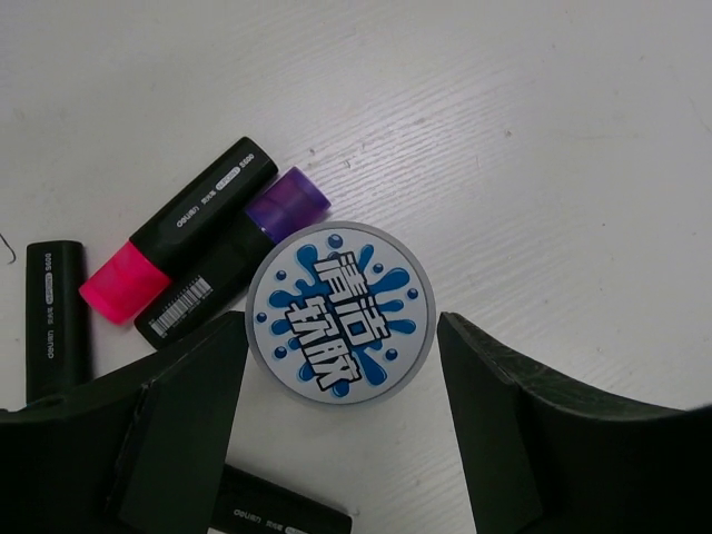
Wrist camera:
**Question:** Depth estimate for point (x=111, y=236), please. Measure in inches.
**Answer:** Close to 8.3 inches.

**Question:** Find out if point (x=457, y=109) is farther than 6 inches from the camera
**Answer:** Yes

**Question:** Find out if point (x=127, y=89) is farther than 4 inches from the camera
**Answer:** Yes

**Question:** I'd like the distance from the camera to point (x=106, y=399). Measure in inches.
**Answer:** Roughly 3.0 inches.

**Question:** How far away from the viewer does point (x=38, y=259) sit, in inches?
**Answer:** 7.7 inches.

